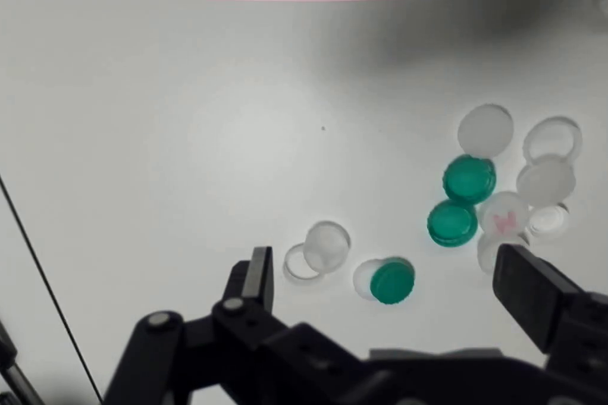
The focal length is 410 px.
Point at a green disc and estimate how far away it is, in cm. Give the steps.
Pixel: (391, 284)
Edges: (376, 298), (408, 266)
Span in the image = √((408 - 376)² + (298 - 266)²) = 45 px
Physical span ≈ 4.1 cm
Distance from the camera = focal length × physical span / span in the image = 410 × 4.1 / 45 = 37.4 cm
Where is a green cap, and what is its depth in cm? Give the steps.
Pixel: (470, 171)
Edges: (444, 174), (494, 185)
Span in the image = √((494 - 444)² + (185 - 174)²) = 51 px
Physical span ≈ 4.1 cm
Distance from the camera = focal length × physical span / span in the image = 410 × 4.1 / 51 = 33.0 cm
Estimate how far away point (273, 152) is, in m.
0.340
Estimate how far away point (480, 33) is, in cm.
29.2
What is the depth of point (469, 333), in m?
0.403
